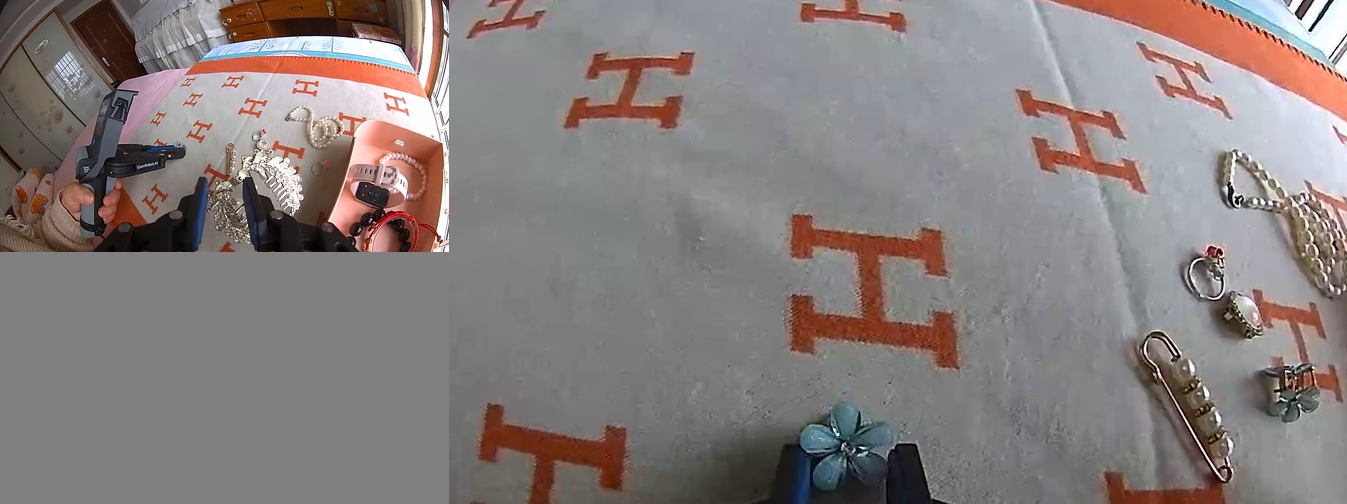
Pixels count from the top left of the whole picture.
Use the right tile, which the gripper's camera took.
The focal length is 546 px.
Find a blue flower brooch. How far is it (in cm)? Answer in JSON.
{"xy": [846, 453], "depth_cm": 12.5}
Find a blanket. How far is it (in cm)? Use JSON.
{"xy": [684, 293], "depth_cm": 14.7}
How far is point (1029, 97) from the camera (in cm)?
19.3
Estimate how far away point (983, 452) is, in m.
0.135
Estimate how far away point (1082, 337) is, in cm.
15.0
